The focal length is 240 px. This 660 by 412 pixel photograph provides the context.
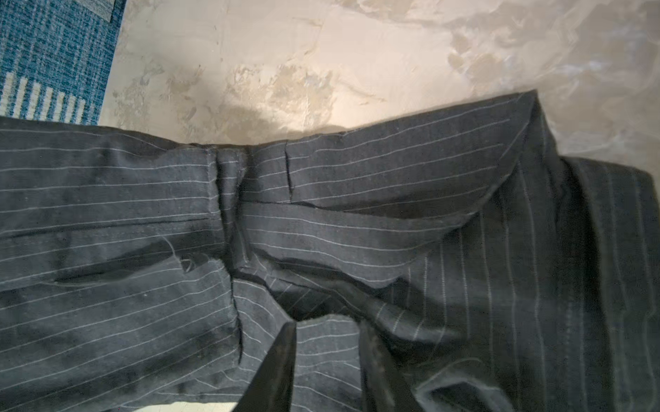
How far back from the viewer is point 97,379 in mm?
164

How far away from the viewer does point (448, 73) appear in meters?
0.168

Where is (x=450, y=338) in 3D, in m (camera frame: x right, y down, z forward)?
(0.068, 0.070, 0.135)

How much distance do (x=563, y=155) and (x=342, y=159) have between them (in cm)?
13.4

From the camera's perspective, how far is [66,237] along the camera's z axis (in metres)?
0.159

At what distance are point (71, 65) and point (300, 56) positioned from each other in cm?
46.7

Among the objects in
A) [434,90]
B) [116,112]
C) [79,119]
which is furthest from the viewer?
[79,119]

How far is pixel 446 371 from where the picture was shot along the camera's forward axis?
126 mm

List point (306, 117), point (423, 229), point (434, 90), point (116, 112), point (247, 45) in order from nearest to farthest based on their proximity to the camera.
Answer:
1. point (423, 229)
2. point (434, 90)
3. point (306, 117)
4. point (247, 45)
5. point (116, 112)

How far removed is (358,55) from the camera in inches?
7.81

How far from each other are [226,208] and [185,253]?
0.150 ft

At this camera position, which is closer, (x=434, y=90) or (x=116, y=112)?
(x=434, y=90)

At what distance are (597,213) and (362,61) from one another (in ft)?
0.575

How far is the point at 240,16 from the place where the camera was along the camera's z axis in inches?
10.34

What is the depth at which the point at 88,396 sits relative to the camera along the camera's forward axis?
16.2 cm

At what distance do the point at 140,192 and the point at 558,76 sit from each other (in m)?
0.291

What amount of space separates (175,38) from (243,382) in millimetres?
390

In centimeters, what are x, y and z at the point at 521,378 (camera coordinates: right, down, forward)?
(10.0, 8.5, 12.5)

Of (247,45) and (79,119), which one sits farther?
(79,119)

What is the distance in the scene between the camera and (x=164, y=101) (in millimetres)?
313

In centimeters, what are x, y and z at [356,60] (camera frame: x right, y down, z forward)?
(2.2, -11.4, 19.9)

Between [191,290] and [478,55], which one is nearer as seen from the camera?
[478,55]

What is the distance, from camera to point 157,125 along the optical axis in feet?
1.036
